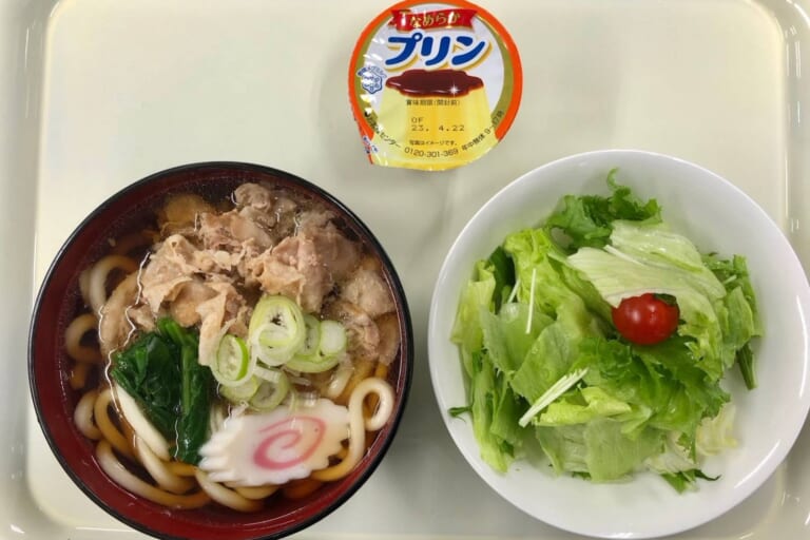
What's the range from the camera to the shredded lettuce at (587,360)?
0.440 m
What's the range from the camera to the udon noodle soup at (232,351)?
0.452 m
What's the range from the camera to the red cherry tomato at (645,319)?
0.438 m
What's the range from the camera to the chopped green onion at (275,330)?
0.452 m
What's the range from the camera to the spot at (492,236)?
0.470 m
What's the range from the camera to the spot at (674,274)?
0.454 m
